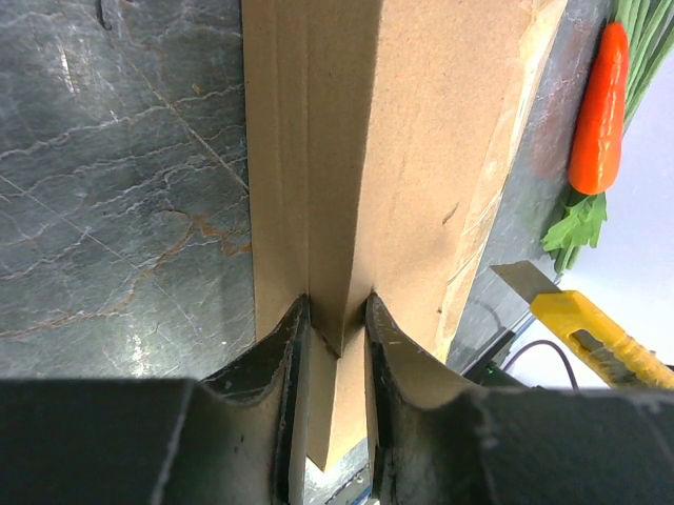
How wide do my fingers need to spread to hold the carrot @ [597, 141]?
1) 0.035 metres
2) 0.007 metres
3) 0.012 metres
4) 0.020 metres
1) 0.035 metres

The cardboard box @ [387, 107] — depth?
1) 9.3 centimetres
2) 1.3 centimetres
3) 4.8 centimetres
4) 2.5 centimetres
1) 9.3 centimetres

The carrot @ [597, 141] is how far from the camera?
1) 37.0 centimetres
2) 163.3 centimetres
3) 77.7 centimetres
1) 37.0 centimetres

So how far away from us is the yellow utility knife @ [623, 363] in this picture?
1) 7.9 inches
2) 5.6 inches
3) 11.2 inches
2) 5.6 inches

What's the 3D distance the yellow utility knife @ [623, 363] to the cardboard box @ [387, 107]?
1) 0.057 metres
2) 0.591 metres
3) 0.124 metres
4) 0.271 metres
3) 0.124 metres

